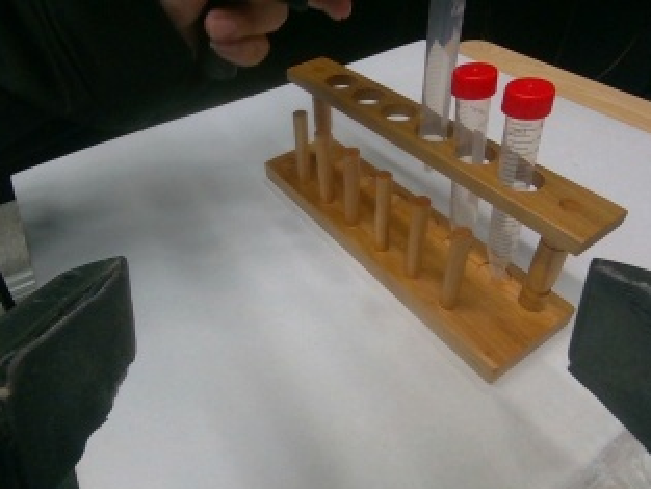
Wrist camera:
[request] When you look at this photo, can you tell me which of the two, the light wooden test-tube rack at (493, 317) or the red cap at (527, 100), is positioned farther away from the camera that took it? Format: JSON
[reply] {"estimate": "light wooden test-tube rack"}
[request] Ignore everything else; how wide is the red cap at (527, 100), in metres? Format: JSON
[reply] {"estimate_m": 0.020}
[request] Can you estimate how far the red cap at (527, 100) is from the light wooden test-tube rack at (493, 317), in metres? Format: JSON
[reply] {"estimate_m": 0.118}
